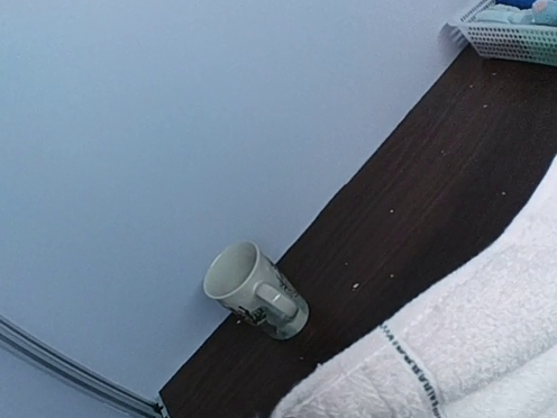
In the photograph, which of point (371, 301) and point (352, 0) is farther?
point (352, 0)

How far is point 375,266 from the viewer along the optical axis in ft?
1.718

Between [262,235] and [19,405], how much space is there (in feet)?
1.498

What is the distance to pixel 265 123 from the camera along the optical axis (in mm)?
590

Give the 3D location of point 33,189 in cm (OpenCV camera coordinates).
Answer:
(-33.3, -3.3, 44.1)

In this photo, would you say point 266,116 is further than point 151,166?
Yes

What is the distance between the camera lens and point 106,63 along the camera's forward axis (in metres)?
0.453

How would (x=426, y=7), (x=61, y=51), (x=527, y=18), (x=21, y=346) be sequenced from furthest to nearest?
(x=426, y=7) > (x=527, y=18) > (x=21, y=346) > (x=61, y=51)

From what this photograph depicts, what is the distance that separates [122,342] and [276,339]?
254 millimetres

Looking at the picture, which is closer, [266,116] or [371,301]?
[371,301]

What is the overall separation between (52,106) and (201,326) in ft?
1.397

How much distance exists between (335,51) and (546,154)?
1.257ft

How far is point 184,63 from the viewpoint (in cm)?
50.5

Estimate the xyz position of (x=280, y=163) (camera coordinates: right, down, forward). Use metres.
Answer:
(0.003, -0.075, 0.619)

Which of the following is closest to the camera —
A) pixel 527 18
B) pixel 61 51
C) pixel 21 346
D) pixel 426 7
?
pixel 61 51

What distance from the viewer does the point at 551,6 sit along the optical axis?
501 millimetres

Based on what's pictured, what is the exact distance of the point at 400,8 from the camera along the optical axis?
66.2 centimetres

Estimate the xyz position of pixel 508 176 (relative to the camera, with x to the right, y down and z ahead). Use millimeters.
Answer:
(333, -52, 481)

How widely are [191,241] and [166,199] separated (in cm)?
7.8

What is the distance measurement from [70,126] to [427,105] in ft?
2.117

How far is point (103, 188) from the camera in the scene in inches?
19.38

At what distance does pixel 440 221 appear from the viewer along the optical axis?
1.657 feet

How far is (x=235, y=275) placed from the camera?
50.6cm
